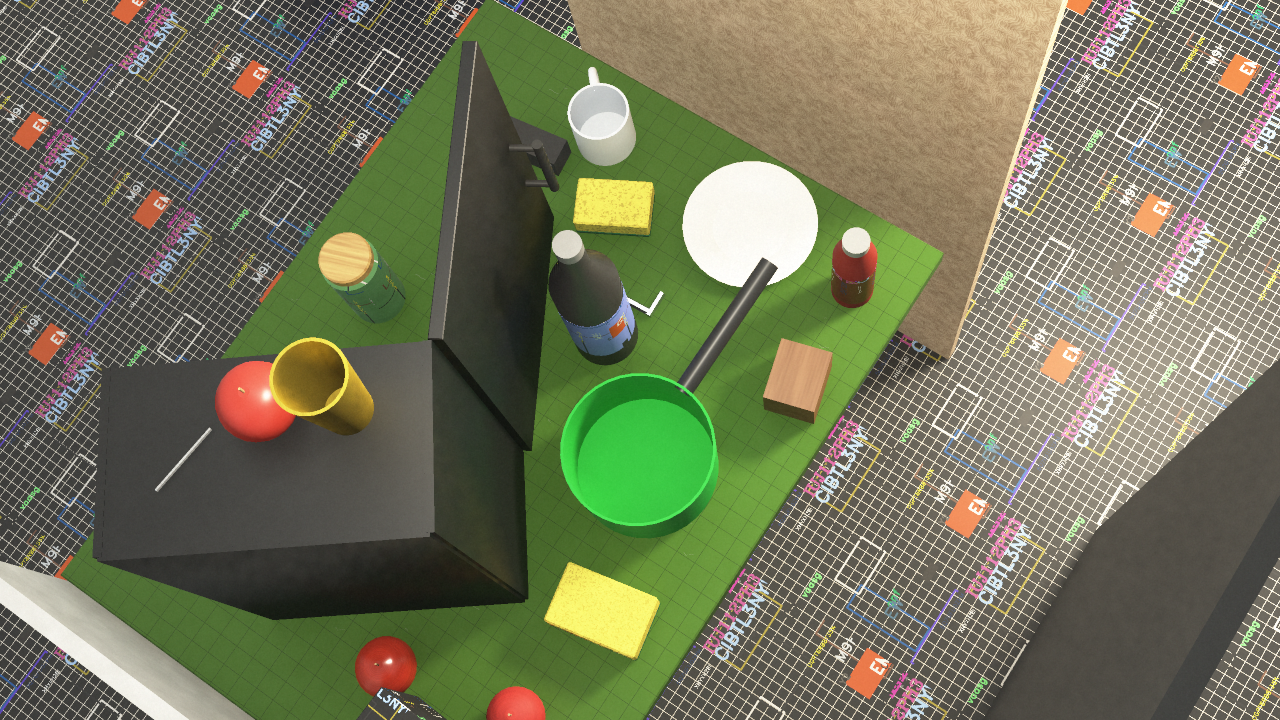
the block near (797, 381) distance from viewpoint - 1.7 m.
the bottle near (591, 301) depth from viewpoint - 1.6 m.
the jar near (361, 277) distance from lens - 1.7 m.
pixel (319, 45) vs the pot near (651, 438) nearer camera - The pot near (651, 438).
